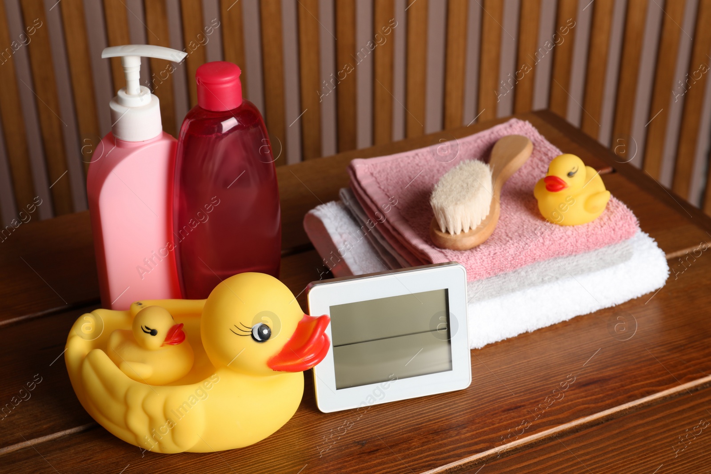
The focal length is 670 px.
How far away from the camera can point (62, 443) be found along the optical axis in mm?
537

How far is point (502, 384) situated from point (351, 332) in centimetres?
15

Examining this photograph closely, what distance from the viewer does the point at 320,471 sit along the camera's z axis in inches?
20.4

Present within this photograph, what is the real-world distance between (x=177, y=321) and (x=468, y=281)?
27 centimetres

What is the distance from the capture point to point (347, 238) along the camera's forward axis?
0.72 meters

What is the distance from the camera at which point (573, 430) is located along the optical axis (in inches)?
21.8

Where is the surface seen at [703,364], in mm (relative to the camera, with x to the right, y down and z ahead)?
(323, 119, 619)

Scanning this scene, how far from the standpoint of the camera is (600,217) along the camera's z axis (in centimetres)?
69

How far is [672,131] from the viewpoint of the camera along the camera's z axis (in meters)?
1.75

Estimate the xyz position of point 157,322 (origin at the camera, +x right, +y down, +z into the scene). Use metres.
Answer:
(-0.15, 0.07, 0.51)

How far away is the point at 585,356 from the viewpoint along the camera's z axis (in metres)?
0.63

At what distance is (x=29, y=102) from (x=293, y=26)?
0.58 m

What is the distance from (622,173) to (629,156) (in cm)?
106

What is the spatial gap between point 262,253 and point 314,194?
25 cm

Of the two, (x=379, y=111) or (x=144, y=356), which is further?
(x=379, y=111)

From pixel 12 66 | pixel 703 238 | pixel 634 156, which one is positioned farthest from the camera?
pixel 634 156

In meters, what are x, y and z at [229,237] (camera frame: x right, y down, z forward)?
(-0.12, 0.00, 0.61)

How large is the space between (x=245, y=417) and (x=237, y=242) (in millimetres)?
175

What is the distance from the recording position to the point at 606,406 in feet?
1.88

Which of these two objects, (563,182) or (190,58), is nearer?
(563,182)

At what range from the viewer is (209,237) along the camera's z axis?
0.60 metres

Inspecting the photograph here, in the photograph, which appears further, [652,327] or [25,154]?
[25,154]

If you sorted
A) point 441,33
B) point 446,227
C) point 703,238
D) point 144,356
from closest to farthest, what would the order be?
point 144,356 < point 446,227 < point 703,238 < point 441,33
